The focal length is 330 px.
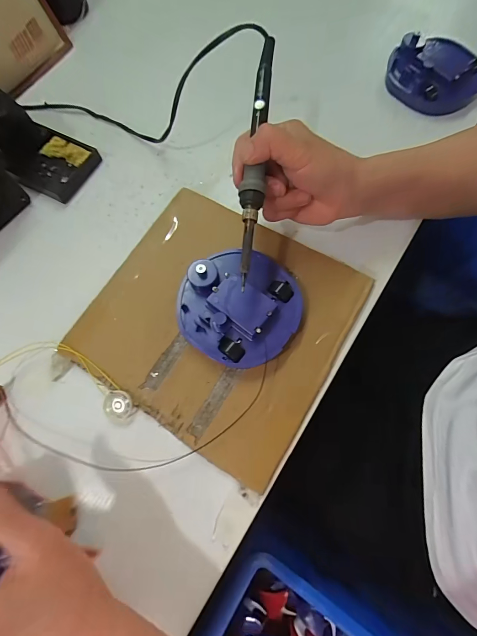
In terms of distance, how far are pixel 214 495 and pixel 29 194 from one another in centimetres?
36.8

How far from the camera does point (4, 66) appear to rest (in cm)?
39.5

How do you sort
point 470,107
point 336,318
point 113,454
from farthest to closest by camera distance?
point 470,107
point 336,318
point 113,454

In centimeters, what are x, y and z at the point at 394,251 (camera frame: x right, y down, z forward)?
(16.0, -6.9, 33.3)

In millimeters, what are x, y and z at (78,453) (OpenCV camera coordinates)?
(-137, 116, 281)

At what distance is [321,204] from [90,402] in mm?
271

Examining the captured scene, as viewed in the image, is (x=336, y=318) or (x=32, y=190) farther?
(x=32, y=190)

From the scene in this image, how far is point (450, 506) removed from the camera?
302 mm

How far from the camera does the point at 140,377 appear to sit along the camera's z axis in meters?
0.295

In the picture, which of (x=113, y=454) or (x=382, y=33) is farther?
(x=382, y=33)

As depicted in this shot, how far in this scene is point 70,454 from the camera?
280 mm

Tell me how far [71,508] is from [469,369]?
395 millimetres

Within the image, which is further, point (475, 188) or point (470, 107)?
point (470, 107)

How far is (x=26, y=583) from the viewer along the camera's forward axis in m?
0.184

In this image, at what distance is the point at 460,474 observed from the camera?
0.980ft

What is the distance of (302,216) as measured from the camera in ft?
0.984

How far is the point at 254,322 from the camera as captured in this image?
0.279 m

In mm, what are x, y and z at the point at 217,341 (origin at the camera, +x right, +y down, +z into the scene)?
(-18, 21, 287)

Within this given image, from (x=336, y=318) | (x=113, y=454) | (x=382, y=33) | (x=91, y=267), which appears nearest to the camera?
(x=113, y=454)

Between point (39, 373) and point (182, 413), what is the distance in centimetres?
14.2

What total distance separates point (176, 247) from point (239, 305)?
10.1 cm

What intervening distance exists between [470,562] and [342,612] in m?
0.155

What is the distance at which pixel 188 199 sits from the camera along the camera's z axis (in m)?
0.345
